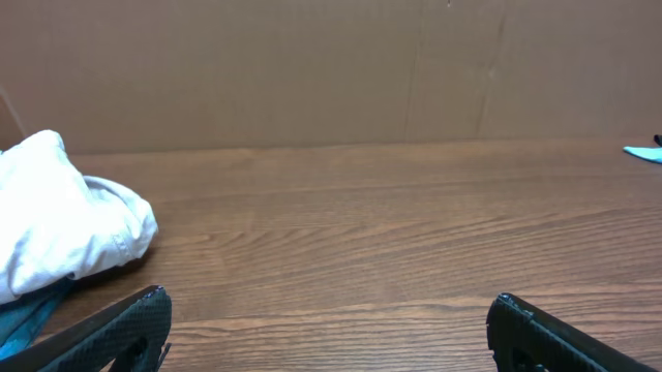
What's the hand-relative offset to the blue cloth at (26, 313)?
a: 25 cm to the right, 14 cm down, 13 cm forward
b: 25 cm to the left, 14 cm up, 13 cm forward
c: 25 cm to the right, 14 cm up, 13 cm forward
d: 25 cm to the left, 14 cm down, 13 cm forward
d: 25 cm to the left, 14 cm down, 13 cm forward
